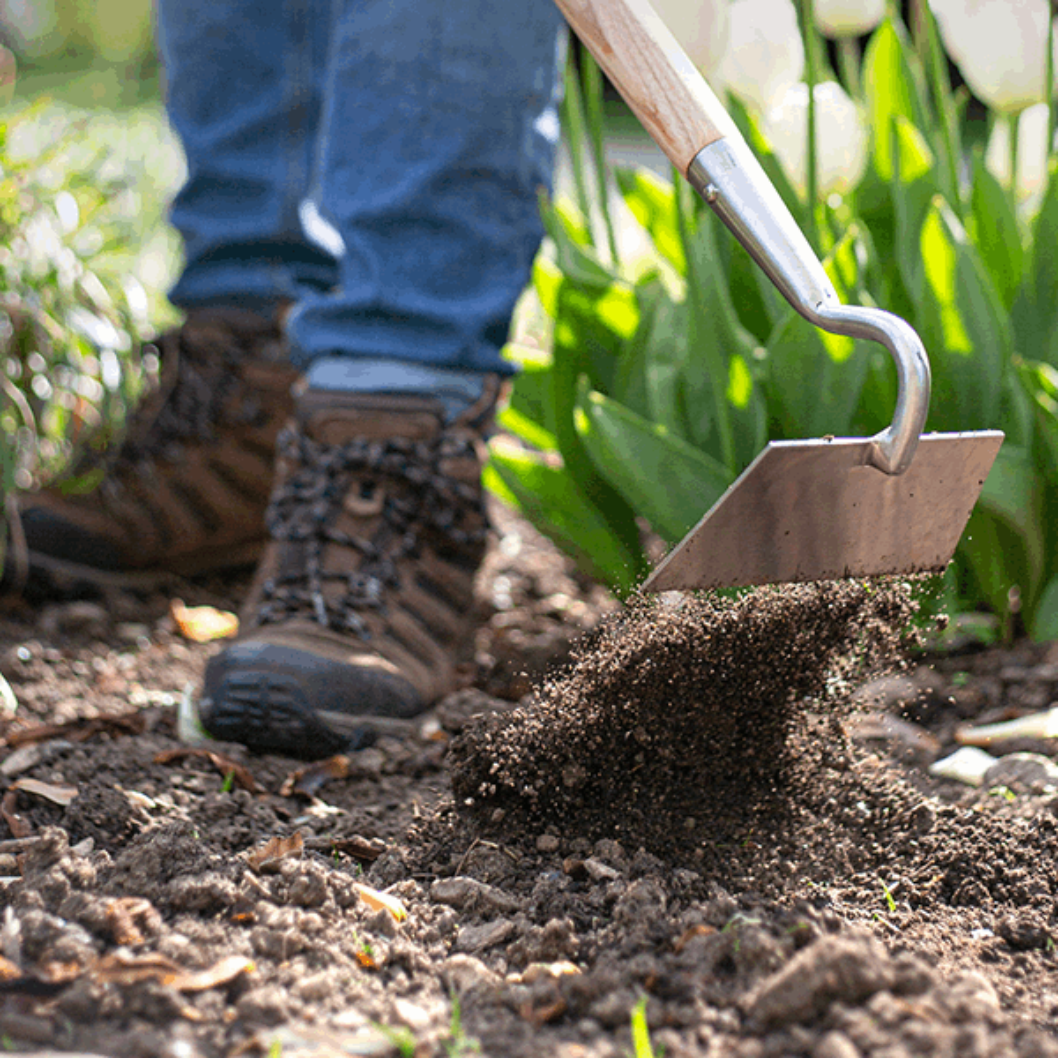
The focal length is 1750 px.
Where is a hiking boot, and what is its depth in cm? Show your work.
Location: (358, 577)
Edges: (288, 753), (429, 397)
Size in pixels = √((429 − 288)² + (753 − 397)²) = 383 px
Real size ≈ 20.8 cm
Distance from the camera = focal length × real size ÷ size in pixels = 1750 × 20.8 ÷ 383 = 95.0 cm
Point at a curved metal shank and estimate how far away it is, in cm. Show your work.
Location: (812, 284)
Edges: (706, 147), (921, 432)
Size in pixels = √((921 − 706)² + (432 − 147)²) = 357 px
Real size ≈ 14.0 cm
Distance from the camera = focal length × real size ÷ size in pixels = 1750 × 14.0 ÷ 357 = 68.6 cm
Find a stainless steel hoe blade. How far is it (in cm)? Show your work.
Location: (834, 515)
Edges: (648, 579), (986, 476)
Size in pixels = √((986 − 648)² + (579 − 476)²) = 353 px
Real size ≈ 13.9 cm
Distance from the camera = focal length × real size ÷ size in pixels = 1750 × 13.9 ÷ 353 = 68.9 cm
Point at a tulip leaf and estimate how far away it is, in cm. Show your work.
Location: (961, 325)
Edges: (940, 198), (977, 427)
Size in pixels = √((977 − 940)² + (427 − 198)²) = 232 px
Real size ≈ 12.1 cm
Distance from the camera = focal length × real size ÷ size in pixels = 1750 × 12.1 ÷ 232 = 91.3 cm
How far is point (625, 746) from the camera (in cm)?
73.3
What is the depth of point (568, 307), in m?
0.992
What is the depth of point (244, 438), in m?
1.193
